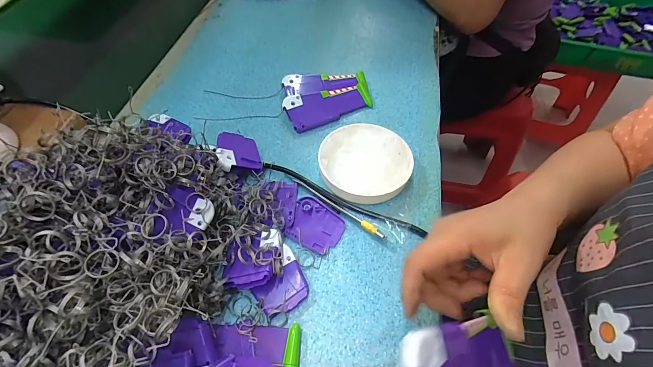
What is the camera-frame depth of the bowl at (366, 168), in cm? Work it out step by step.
Edges: (317, 162), (414, 162)
Real size parallel to the image plane ~ 11.3 cm
Apparent size = 414 - 317 = 97 px
Focal length ~ 330 px
Distance = focal length * real size / apparent size = 330 * 11.3 / 97 = 38.4 cm
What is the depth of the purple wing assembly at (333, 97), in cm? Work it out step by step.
Edges: (281, 103), (373, 103)
Real size parallel to the image plane ~ 13.0 cm
Apparent size = 373 - 281 = 92 px
Distance = focal length * real size / apparent size = 330 * 13.0 / 92 = 46.6 cm
